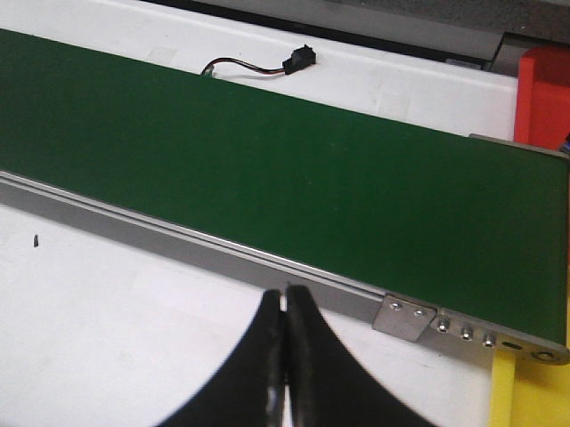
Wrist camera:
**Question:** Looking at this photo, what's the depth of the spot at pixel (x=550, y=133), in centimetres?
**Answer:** 43.7 cm

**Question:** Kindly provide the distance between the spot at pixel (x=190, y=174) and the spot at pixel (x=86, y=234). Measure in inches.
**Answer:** 5.0 in

